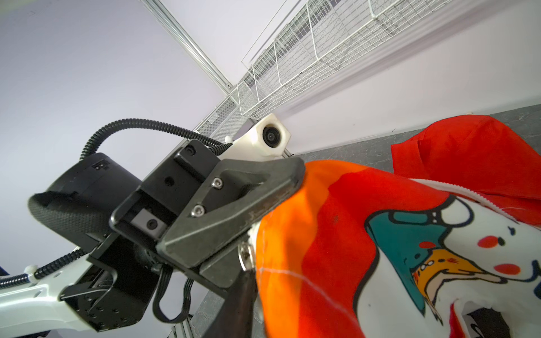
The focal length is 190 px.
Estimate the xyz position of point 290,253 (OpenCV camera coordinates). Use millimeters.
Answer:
(6, 29, 65)

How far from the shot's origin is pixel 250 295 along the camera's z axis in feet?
0.242

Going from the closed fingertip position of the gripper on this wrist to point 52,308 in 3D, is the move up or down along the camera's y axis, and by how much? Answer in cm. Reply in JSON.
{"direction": "down", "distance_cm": 6.6}

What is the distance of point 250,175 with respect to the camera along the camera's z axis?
11.1cm

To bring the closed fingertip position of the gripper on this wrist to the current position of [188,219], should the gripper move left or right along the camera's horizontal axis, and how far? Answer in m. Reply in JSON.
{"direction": "left", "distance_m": 0.044}

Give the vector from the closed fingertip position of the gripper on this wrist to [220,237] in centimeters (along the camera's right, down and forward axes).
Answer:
(-2.4, -1.7, -0.3)

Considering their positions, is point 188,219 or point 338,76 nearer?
point 188,219

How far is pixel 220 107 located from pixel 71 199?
702 millimetres

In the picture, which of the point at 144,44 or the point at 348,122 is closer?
the point at 348,122

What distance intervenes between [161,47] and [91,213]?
0.791 meters

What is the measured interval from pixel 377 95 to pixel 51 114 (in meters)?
0.927

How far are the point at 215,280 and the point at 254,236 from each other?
4.4cm

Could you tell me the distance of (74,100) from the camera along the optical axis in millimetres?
575

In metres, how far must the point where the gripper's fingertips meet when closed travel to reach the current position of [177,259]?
0.049

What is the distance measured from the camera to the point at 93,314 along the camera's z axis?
0.161 metres

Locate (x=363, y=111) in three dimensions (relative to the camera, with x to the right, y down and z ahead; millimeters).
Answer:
(277, -147, 580)

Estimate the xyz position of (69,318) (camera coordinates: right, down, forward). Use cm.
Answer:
(-17.6, 12.5, 16.4)

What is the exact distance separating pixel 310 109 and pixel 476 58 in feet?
1.373

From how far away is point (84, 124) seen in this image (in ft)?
1.903

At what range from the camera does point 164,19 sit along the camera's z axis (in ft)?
2.392

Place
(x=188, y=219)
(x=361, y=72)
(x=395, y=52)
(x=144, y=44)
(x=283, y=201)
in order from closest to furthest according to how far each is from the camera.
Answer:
(x=283, y=201), (x=188, y=219), (x=395, y=52), (x=361, y=72), (x=144, y=44)

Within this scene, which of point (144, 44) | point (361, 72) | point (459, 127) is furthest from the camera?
point (144, 44)

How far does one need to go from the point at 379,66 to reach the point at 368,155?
0.719 ft

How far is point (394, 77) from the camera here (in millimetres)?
471

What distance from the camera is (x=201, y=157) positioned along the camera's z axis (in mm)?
137

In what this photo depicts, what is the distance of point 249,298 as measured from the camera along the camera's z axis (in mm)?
72

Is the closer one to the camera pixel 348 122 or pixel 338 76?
pixel 338 76
